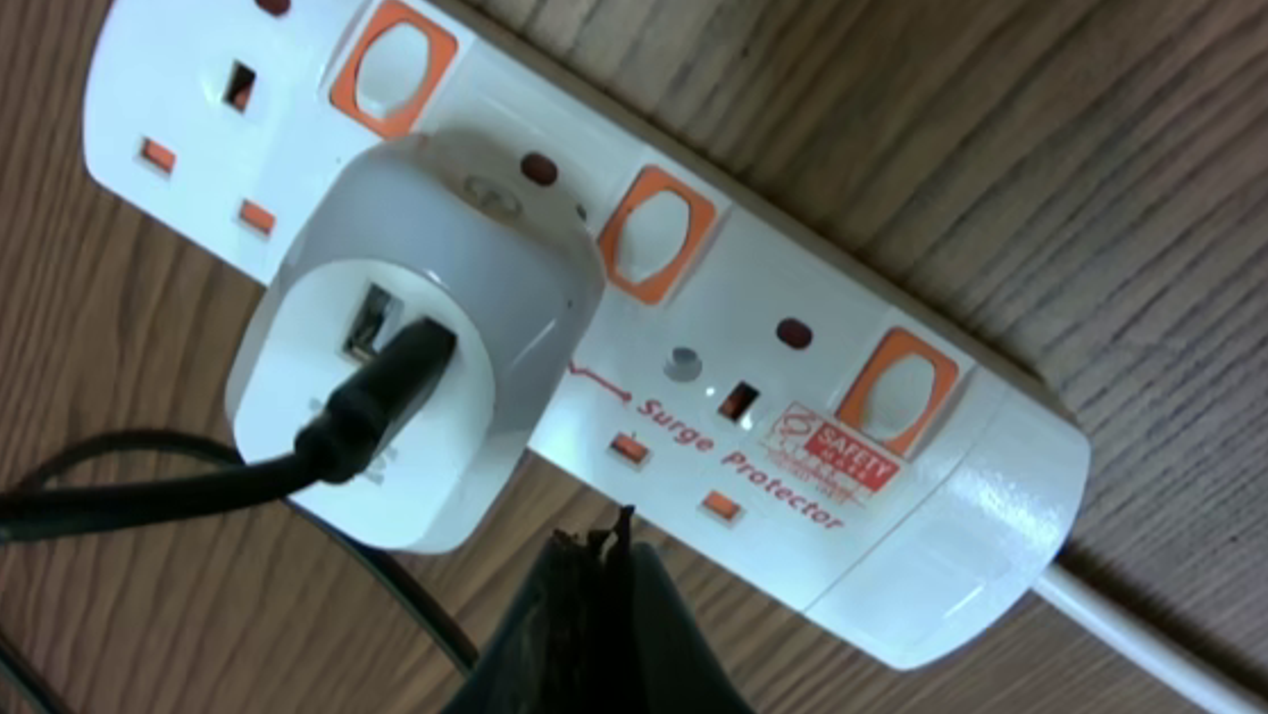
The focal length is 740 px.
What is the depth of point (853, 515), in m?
0.145
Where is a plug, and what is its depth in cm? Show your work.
Position in the image: (437, 248)
Edge pixels: (279, 266), (544, 408)
Apparent span = √((544 - 279)² + (408 - 266)²) = 301 px
True span ≈ 4.5 cm
Distance from the camera = focal length · true span / apparent span = 740 · 4.5 / 301 = 11.1 cm
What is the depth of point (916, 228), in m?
0.146
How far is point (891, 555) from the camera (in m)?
0.148
